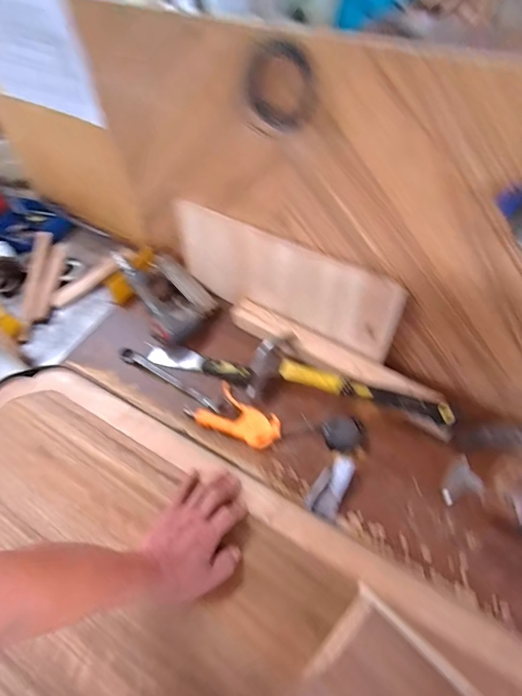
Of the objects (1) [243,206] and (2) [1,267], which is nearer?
(1) [243,206]

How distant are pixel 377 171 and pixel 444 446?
0.42m

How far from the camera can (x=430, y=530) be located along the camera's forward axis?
598 mm

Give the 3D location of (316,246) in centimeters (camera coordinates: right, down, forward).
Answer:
(8.5, -15.4, 63.3)

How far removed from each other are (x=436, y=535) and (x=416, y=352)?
276mm

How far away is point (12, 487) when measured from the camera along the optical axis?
2.117 ft

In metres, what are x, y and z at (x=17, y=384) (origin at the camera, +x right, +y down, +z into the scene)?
(-0.429, 0.064, 0.733)

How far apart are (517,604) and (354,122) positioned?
0.63 m

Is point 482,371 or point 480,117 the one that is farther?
point 482,371

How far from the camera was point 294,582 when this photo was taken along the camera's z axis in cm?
54.1

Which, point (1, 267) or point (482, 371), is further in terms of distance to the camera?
point (1, 267)

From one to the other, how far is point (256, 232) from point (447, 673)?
63.7cm

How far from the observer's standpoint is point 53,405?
0.71 meters

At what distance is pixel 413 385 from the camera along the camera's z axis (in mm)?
674

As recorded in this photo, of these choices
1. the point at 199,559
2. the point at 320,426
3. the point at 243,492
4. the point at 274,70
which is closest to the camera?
the point at 274,70

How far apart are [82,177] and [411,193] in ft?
2.33

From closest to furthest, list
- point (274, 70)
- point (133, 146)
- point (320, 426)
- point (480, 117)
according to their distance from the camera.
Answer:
point (480, 117)
point (274, 70)
point (320, 426)
point (133, 146)

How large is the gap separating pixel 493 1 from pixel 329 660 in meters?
2.72

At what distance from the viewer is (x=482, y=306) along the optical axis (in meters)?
0.56

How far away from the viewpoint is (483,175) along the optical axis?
1.429ft

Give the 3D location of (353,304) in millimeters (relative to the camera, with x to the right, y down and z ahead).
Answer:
(149, -69, 666)

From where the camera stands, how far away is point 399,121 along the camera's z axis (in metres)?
0.45

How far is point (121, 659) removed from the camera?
51.4cm
